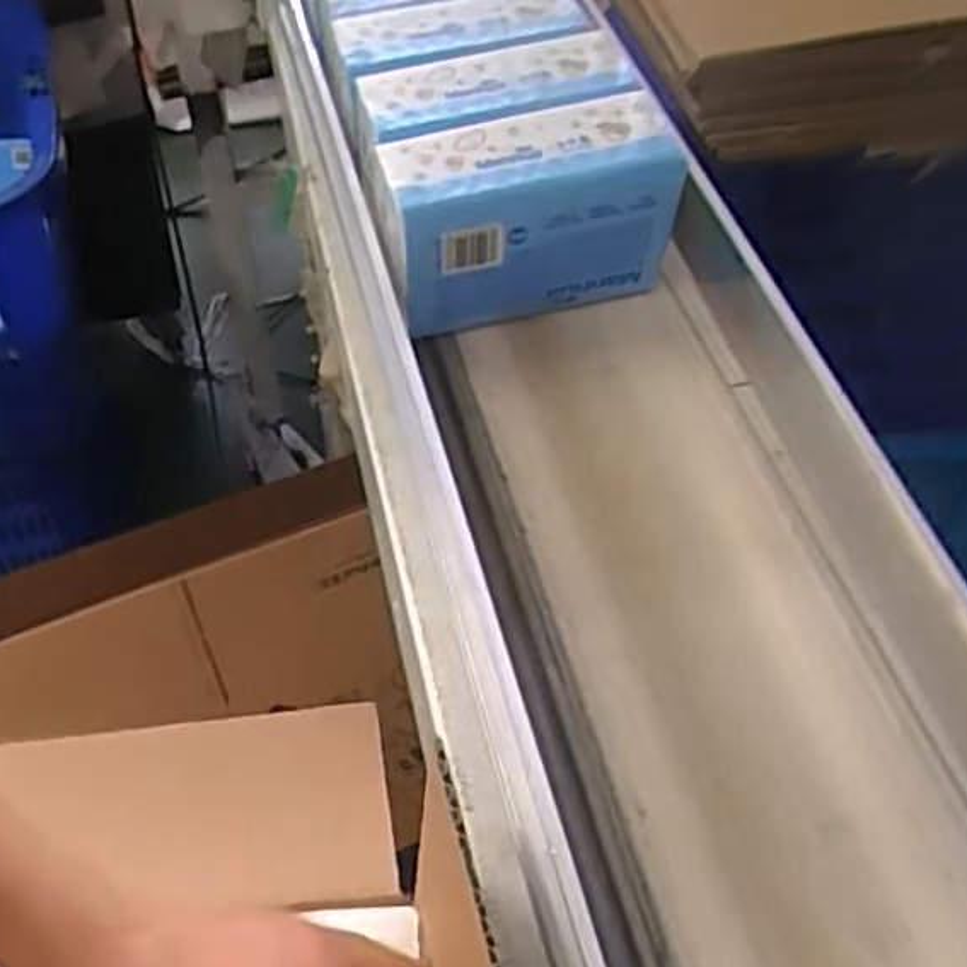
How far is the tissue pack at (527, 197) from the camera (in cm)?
50.8
